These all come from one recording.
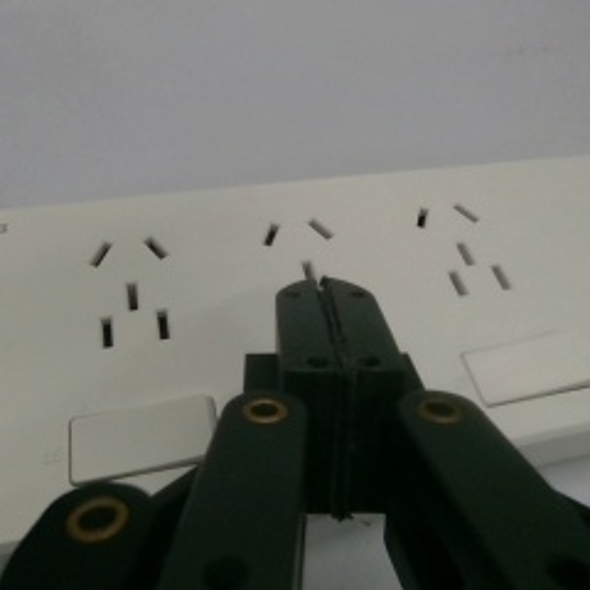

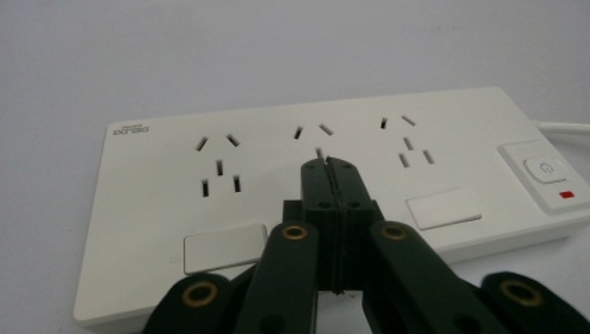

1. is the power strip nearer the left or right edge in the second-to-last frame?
right
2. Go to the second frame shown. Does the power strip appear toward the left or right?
right
